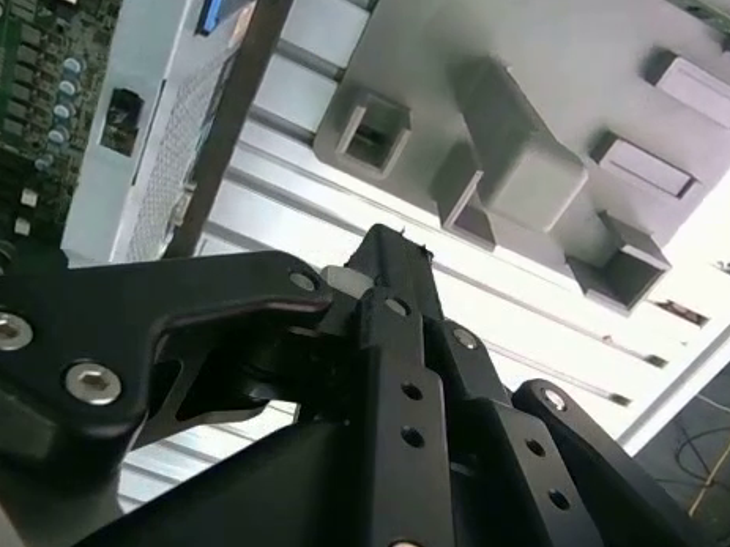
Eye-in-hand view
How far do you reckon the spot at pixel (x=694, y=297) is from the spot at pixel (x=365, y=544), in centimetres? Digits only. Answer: 40.5
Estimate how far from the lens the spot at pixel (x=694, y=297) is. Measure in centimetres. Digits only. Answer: 40.8
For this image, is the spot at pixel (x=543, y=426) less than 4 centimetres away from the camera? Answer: No.
